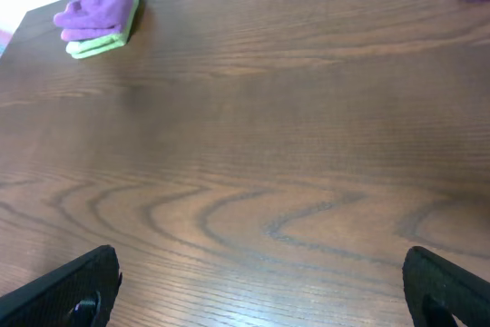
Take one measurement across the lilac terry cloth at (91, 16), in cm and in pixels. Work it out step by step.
Real size ≈ 14.6 cm
Edge pixels: (54, 16), (127, 16)
Size in the image = 127 - 54 = 73 px
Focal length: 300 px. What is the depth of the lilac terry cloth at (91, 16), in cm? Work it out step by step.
Distance = focal length × real size / size in the image = 300 × 14.6 / 73 = 60.0 cm
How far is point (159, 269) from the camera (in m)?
0.37
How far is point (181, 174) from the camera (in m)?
0.41
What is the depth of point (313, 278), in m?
0.30
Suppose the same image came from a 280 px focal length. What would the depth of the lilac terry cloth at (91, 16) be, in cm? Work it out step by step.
Distance = focal length × real size / size in the image = 280 × 14.6 / 73 = 56.0 cm
